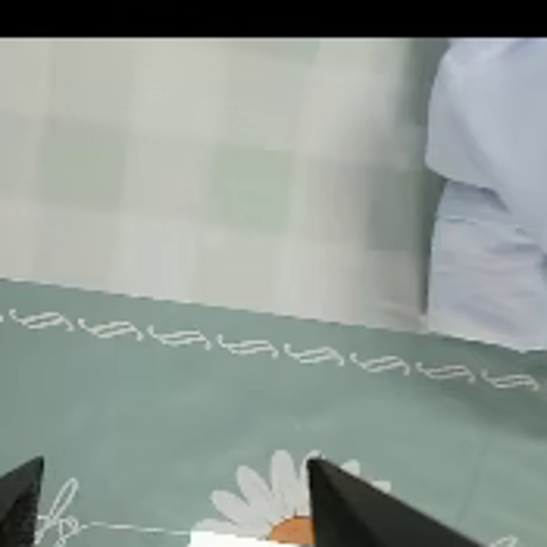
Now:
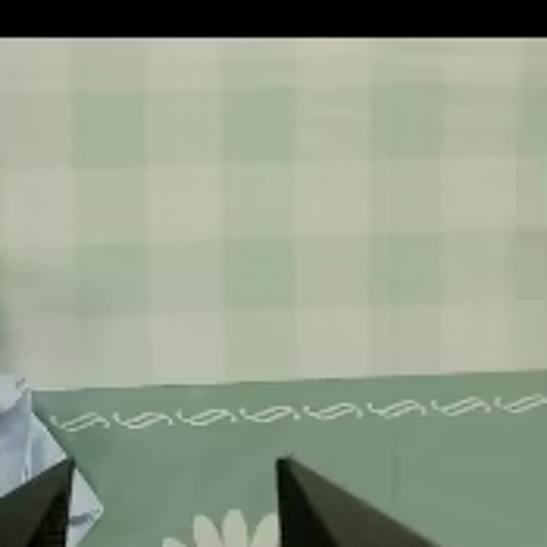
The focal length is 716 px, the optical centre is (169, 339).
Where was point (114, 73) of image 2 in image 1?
out of view
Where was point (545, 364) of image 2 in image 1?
out of view
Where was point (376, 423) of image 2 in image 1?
[472, 393]
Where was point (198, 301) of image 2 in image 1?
[322, 237]
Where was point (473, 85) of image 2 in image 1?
out of view
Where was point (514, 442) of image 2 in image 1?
out of view
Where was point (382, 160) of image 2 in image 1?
out of view
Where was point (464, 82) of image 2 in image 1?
out of view
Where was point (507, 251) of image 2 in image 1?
out of view
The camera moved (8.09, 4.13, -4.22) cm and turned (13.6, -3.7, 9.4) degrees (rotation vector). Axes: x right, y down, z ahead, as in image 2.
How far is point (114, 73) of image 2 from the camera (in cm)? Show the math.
Same point in image 1: out of view, so can't triangulate
Depth: about 38.3 cm
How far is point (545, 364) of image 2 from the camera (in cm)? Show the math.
Same point in image 1: out of view, so can't triangulate
Depth: about 40.2 cm
